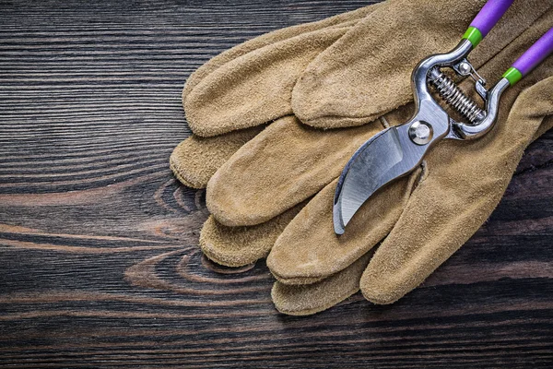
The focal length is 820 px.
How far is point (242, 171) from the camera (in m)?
0.341
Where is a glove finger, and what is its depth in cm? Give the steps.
Location: (282, 168)
Opposite edges: (208, 207), (411, 107)
Size in the image = sqrt((411 - 208)^2 + (207 - 107)^2) = 226 px
Real size ≈ 9.4 cm
Depth = focal length * real size / size in the image = 820 * 9.4 / 226 = 34.1 cm
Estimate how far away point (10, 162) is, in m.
0.358
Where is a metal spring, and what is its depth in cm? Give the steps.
Location: (457, 98)
Opposite edges: (432, 74), (480, 121)
Size in the image = sqrt((480 - 432)^2 + (121 - 74)^2) = 67 px
Real size ≈ 2.8 cm
Depth = focal length * real size / size in the image = 820 * 2.8 / 67 = 34.3 cm
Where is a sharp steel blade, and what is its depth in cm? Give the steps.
Location: (374, 171)
Opposite edges: (333, 216), (407, 124)
Size in the image = sqrt((407 - 333)^2 + (216 - 124)^2) = 118 px
Real size ≈ 4.8 cm
Depth = focal length * real size / size in the image = 820 * 4.8 / 118 = 33.4 cm
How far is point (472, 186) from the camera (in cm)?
34.3
